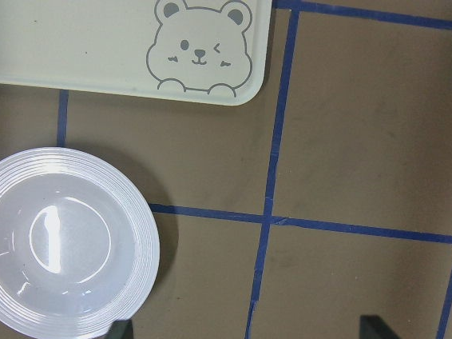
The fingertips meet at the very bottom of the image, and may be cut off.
<question>how far forward along the tool axis is the plate at column 59, row 244 relative to the finger tips
Use metres.</question>
<answer>Looks like 0.272m.</answer>
<question>Work out how far left or right the plate at column 59, row 244 is from the claw. Use metres.</question>
<answer>It comes to 0.196m to the left.</answer>
